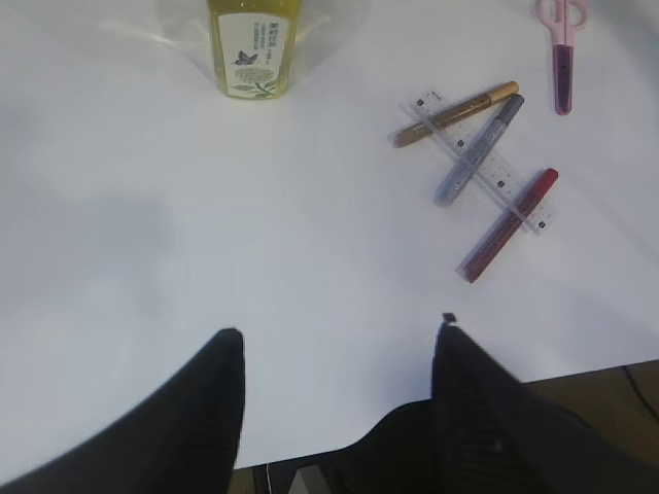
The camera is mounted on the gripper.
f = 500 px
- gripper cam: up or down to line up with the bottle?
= up
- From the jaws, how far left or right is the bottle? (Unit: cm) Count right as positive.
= -5.2
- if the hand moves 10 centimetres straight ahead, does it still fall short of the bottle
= yes
